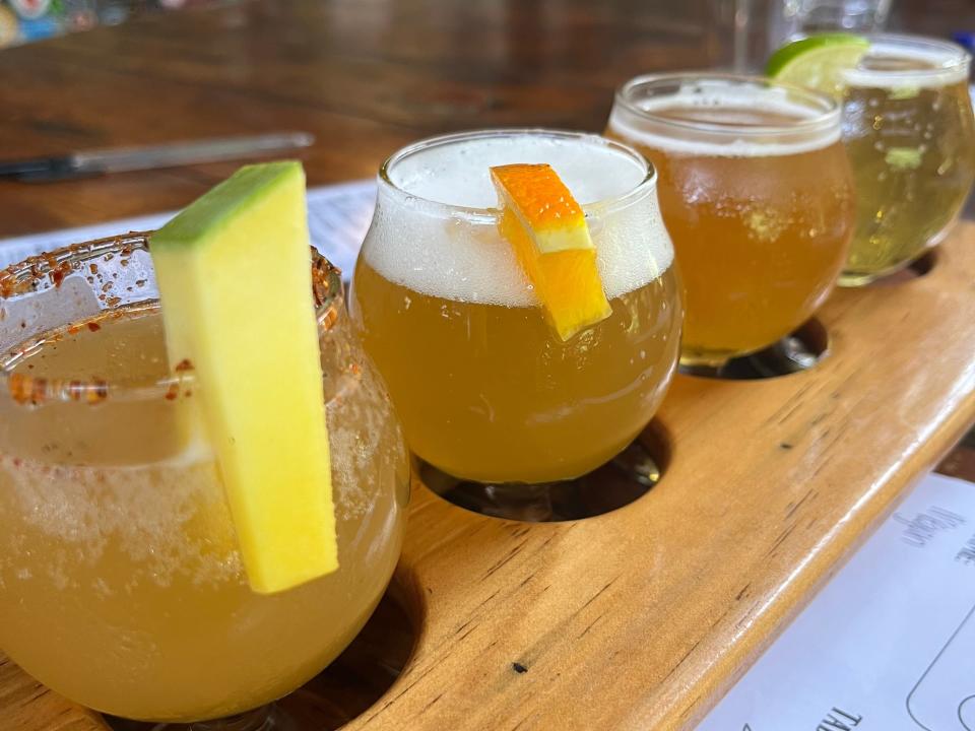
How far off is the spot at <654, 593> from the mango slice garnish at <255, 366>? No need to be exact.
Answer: Just about 129 mm.
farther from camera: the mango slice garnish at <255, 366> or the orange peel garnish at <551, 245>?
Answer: The farther one is the orange peel garnish.
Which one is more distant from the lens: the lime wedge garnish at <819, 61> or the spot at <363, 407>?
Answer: That would be the lime wedge garnish at <819, 61>.
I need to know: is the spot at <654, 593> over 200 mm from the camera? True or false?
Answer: True
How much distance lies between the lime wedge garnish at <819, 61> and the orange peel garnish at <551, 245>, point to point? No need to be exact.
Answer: 192 mm
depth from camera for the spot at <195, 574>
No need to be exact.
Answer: Around 306 mm.
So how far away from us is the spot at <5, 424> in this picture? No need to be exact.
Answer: About 308 mm from the camera.
